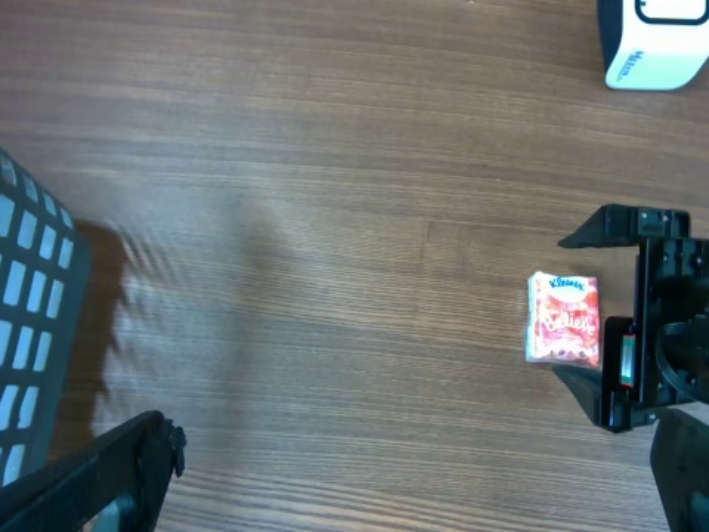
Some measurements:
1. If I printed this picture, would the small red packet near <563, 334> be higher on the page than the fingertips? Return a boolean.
true
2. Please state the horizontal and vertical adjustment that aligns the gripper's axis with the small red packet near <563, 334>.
right by 114 mm; down by 134 mm
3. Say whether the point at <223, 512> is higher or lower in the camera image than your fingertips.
lower
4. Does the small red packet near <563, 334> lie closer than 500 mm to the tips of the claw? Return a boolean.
true
